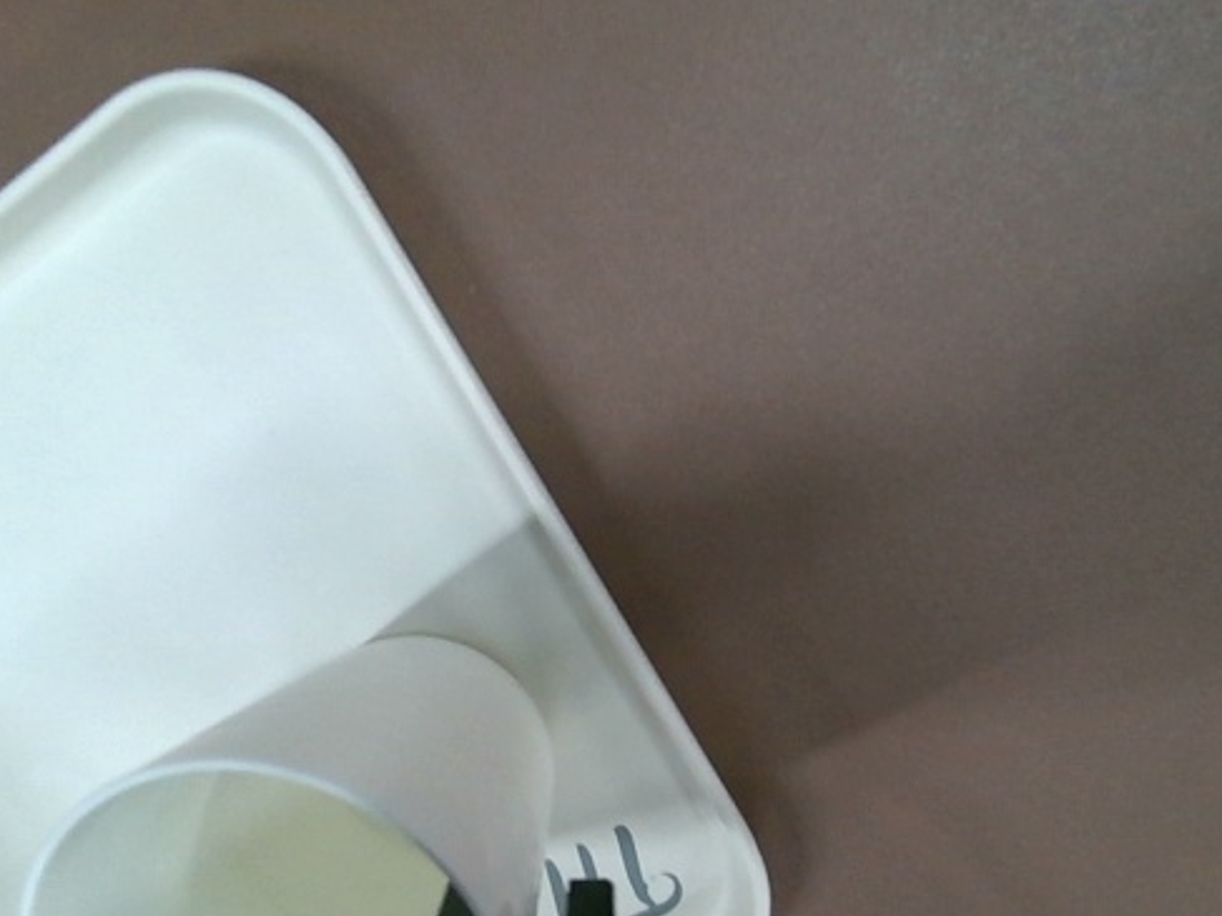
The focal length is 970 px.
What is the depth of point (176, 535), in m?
0.21
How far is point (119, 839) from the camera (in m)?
0.15
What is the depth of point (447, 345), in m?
0.19
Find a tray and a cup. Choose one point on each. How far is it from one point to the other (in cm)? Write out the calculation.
Tray: at (161, 442), depth ≈ 20.8 cm
Cup: at (262, 874), depth ≈ 19.1 cm
Gap across the image ≈ 9.2 cm
Depth gap = 20.8 − 19.1 = 1.7 cm
Total distance = √(gap across the image² + depth gap²) = √(9.2² + 1.7²) = 9.4 cm
